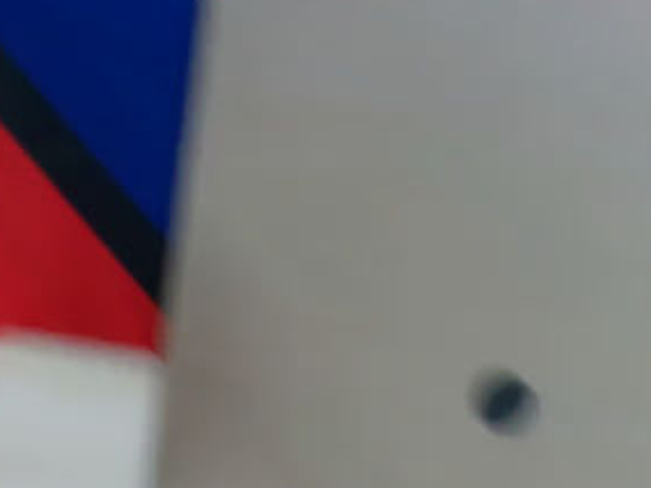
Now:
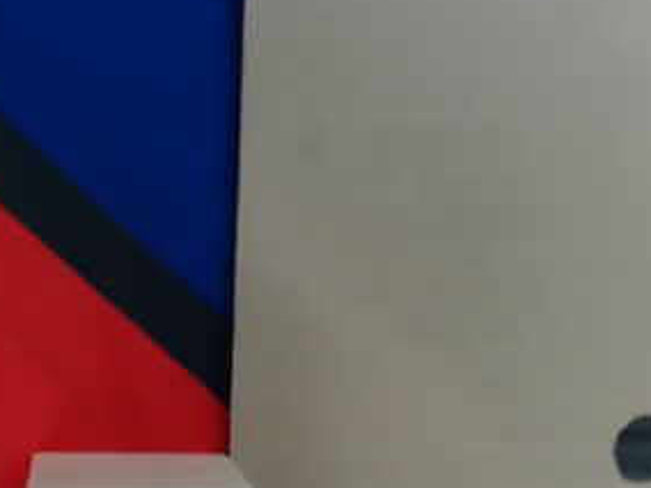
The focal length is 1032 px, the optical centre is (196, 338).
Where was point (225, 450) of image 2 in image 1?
[155, 348]
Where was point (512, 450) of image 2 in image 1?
[391, 384]
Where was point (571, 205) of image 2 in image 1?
[468, 189]
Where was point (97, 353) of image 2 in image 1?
[62, 254]
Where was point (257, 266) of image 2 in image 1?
[200, 204]
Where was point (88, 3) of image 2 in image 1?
out of view
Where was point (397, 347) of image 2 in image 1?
[306, 285]
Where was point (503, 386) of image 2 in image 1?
[390, 330]
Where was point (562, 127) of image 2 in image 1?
[468, 124]
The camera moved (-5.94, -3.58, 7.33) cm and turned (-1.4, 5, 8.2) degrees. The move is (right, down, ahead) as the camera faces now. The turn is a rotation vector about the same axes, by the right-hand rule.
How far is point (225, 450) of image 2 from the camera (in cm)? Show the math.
Same point in image 1: (155, 348)
Lens distortion: small
Without the rotation = (155, 348) rotated by (1.4, -5, -8.2) degrees = (65, 335)
Parallax in x = 65 - 225 = -160 px
Pixels from centre = 65 - 196 = -131 px
Depth = (focal length * move right - pixels from centre * move ahead) / parallax = (1032 * (-5.94) - (-131) * 7.33) / (-160) = (-6130.08 - (-960.23)) / (-160) = -5169.85 / (-160) = 32.3 cm
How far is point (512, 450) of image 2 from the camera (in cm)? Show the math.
Same point in image 1: (391, 384)
Lens distortion: small
Without the rotation = (391, 384) rotated by (1.4, -5, -8.2) degrees = (302, 337)
Parallax in x = 302 - 512 = -210 px
Pixels from centre = 302 - 196 = 106 px
Depth = (focal length * move right - pixels from centre * move ahead) / parallax = (1032 * (-5.94) - 106 * 7.33) / (-210) = (-6130.08 - 776.98) / (-210) = -6907.06 / (-210) = 32.9 cm
